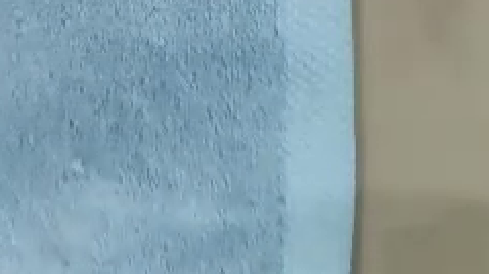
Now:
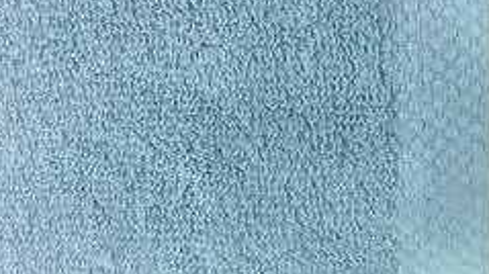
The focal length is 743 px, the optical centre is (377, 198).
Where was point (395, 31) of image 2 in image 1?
[285, 0]
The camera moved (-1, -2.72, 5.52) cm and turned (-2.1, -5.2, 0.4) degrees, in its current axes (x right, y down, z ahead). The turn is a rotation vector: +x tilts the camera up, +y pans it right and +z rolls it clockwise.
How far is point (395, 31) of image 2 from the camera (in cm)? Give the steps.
Match in image 1: (285, 0)
Lens distortion: too large to triangulate
Depth ≈ 12.2 cm
